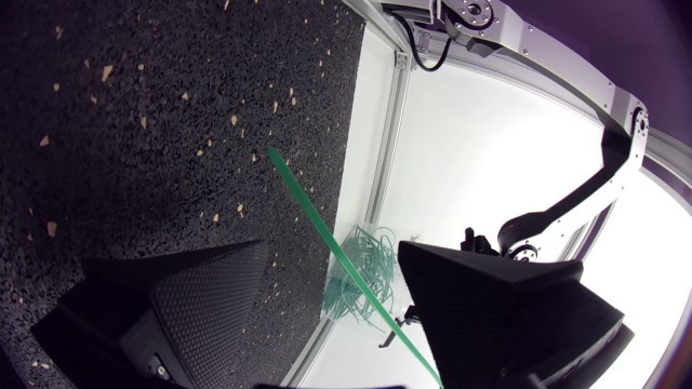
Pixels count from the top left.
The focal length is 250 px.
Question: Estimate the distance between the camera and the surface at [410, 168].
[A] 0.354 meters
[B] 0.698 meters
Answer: B

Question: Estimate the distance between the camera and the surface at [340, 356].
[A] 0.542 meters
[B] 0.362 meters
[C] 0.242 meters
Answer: A

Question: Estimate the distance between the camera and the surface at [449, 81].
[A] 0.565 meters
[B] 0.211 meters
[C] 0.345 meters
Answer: A

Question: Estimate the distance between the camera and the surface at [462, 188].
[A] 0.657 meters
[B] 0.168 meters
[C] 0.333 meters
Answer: A

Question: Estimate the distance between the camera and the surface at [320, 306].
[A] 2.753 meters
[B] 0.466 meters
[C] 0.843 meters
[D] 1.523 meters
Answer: B

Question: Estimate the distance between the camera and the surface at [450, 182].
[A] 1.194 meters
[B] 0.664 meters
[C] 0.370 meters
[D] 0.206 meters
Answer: B

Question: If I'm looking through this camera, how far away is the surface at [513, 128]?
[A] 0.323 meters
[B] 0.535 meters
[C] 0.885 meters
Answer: B

